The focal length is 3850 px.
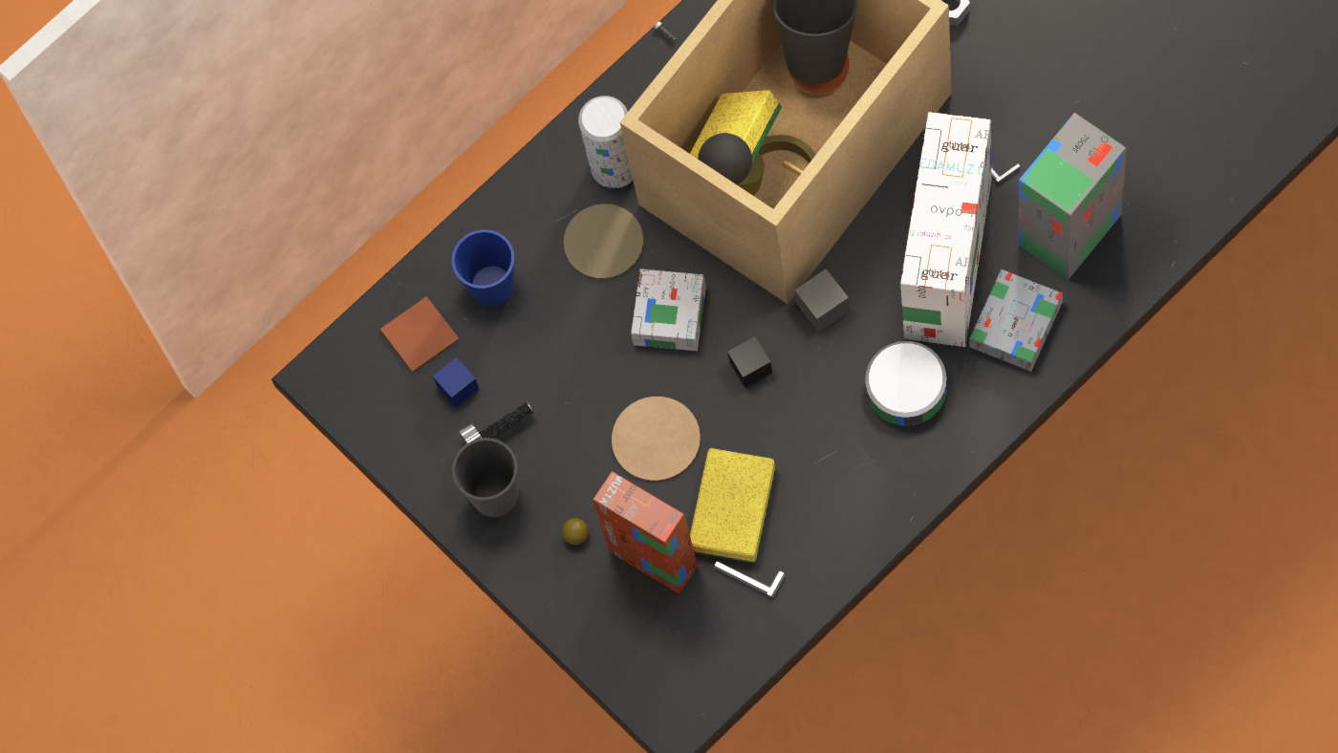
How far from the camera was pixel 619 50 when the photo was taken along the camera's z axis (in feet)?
16.091

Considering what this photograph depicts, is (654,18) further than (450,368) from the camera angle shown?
Yes

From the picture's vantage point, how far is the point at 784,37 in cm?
404.9

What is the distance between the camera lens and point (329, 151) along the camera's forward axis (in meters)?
4.576

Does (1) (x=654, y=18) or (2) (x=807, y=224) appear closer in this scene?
(2) (x=807, y=224)

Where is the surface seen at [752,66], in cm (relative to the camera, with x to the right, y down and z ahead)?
(9.1, -33.6, 416.9)

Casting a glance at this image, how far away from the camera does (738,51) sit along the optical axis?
13.444 ft

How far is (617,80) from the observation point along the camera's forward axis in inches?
165.72

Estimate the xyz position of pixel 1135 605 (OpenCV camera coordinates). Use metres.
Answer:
(0.558, 0.274, 4.597)

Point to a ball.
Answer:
(574, 531)

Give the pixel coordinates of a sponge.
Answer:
(732,505)

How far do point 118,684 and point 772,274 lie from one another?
43.50 inches

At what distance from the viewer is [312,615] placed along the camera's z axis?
4.678 metres

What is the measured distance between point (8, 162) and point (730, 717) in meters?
1.468

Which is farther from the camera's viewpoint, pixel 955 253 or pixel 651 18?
pixel 651 18

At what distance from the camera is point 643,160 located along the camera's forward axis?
157.72 inches

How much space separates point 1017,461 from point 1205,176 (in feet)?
2.162

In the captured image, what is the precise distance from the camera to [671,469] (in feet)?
13.271

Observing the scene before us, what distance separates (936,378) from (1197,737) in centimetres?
74.8
